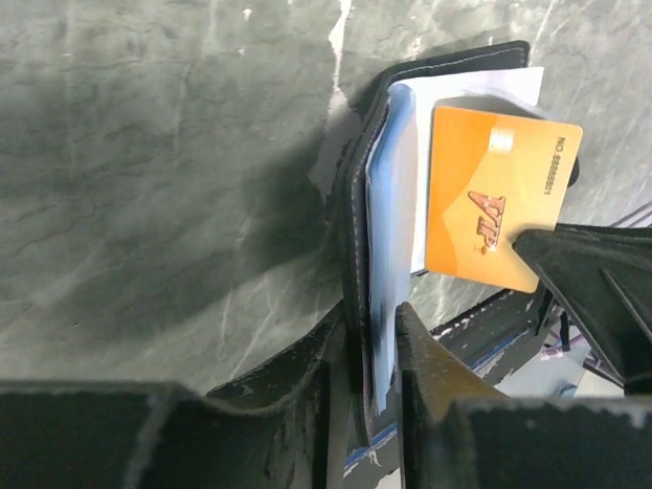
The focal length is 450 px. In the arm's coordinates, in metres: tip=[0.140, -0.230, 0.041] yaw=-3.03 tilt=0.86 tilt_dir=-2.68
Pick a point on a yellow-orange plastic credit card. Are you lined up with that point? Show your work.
Yellow-orange plastic credit card: at (501, 162)
Where the gripper would land if lowered vertically: (303, 260)
Gap right in the image ≈ 0.070 m
Gap up in the image ≈ 0.027 m
Image right, in the arm's axes = (cos(yaw), sin(yaw)) = (cos(-3.03), sin(-3.03)) = (-0.994, -0.111)
Image up, in the arm's axes = (-sin(yaw), cos(yaw)) = (0.111, -0.994)
Move = gap right · image right + gap up · image up = 0.070 · (-0.994, -0.111) + 0.027 · (0.111, -0.994) = (-0.067, -0.035) m
Goal = tip + move = (0.140, -0.230) + (-0.067, -0.035) = (0.073, -0.265) m
Length of the move = √((-0.067)² + (-0.035)²) = 0.076 m
Lined up (within 0.02 m)? 0.076 ≥ 0.02, so no
